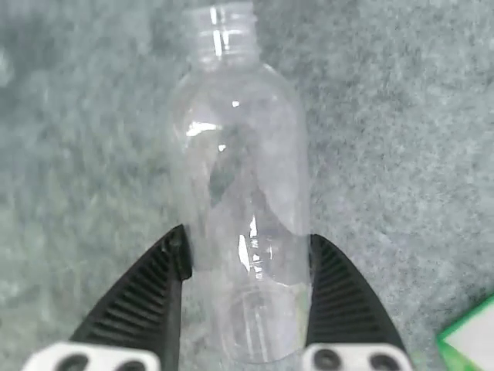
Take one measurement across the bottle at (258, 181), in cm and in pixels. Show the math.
Real span ≈ 6.6 cm
Opposite edges: (173, 190), (307, 177)
Apparent span = √((307 − 173)² + (190 − 177)²) = 135 px
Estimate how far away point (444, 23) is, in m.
0.177
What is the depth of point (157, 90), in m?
0.157
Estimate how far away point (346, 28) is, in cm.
16.9
